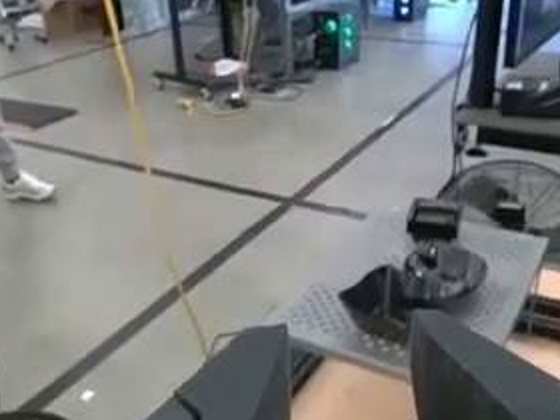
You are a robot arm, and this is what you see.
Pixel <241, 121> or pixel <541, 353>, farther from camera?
Pixel <241, 121>.
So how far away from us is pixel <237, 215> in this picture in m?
3.13 meters.
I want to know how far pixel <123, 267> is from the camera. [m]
2.74 meters.
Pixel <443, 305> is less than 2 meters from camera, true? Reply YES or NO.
YES.
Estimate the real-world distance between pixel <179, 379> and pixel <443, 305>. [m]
1.55 meters.
